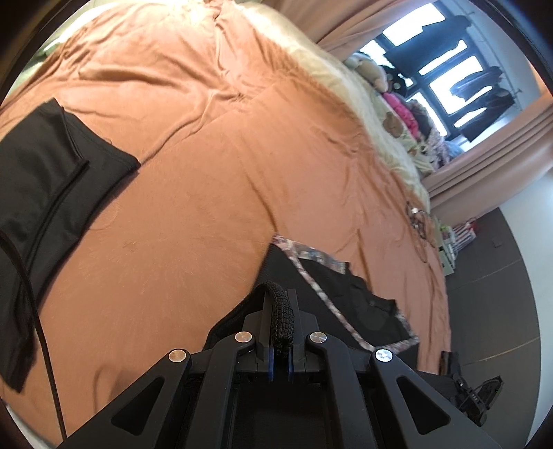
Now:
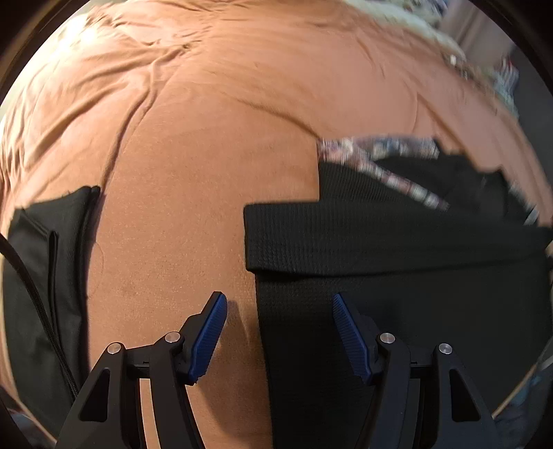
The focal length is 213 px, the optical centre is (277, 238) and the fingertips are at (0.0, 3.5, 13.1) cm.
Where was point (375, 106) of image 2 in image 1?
[321, 226]
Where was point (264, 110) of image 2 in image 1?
[257, 194]
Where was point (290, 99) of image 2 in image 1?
[274, 195]
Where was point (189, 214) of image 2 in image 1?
[188, 229]
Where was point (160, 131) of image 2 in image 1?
[193, 160]
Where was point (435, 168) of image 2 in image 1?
[337, 278]
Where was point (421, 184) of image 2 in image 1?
[318, 283]
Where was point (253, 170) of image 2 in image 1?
[233, 227]
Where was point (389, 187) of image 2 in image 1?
[301, 275]
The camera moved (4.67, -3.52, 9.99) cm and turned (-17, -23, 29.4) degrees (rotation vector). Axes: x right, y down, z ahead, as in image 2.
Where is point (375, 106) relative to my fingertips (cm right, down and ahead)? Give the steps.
In image 1: (321, 226)
Lens distortion: too large to triangulate
Depth: about 20.9 cm
Right of the camera: about 12.4 cm
Down from the camera: about -16.6 cm
From the fingertips = (right, down, depth) - fingertips = (12.4, -16.6, 20.9) - (0.0, 3.5, 13.1) = (12.4, -20.1, 7.8) cm
Is that point where the fingertips would close? no
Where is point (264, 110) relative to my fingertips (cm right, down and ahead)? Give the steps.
In image 1: (257, 194)
Lens distortion: significant, but it mostly cancels in the depth
With the camera's turn undone = (257, 194) rotated by (17, 23, -29.4) degrees = (304, 117)
Parallax in x = 304 - 264 = 40 px
Pixels from centre = 304 - 277 = 27 px
Depth = (focal length * move right - pixels from centre * move ahead) / parallax = (213 * 4.67 - 27 * 9.99) / 40 = (994.71 - 269.73) / 40 = 724.98 / 40 = 18.1 cm
Right of the camera: about -1.3 cm
Down from the camera: about -12.5 cm
From the fingertips = (right, down, depth) - fingertips = (-1.3, -12.5, 18.1) - (0.0, 3.5, 13.1) = (-1.3, -16.0, 5.0) cm
Is that point where the fingertips would close? no
